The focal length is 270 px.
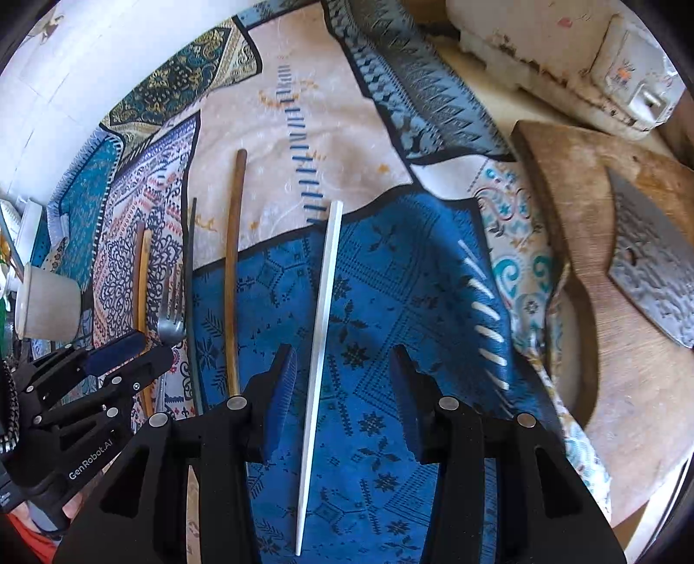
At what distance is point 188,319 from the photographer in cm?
16.4

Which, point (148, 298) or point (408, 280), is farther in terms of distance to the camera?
point (148, 298)

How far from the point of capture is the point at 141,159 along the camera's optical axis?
0.230 meters

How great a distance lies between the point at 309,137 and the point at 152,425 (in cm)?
18.8

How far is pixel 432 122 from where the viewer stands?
0.152 m

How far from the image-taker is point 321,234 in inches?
6.01

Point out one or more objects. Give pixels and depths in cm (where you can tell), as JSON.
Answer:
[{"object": "white chopstick", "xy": [321, 330], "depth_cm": 13.8}, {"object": "white cup", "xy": [46, 302]}]

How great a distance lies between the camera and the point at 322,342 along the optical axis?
13.7 cm

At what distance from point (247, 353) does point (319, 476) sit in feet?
0.276

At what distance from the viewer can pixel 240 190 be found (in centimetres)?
17.2

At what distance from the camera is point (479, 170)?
0.132 m

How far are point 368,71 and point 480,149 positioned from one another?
0.126m

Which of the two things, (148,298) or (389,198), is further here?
(148,298)

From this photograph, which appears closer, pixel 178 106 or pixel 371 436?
pixel 371 436

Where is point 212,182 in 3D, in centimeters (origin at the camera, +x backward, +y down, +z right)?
(-18.2, -8.1, -9.9)

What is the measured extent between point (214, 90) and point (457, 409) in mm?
356

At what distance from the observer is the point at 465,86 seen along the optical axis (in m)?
0.154

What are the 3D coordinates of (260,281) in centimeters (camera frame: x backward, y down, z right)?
(-15.6, -0.3, -4.7)
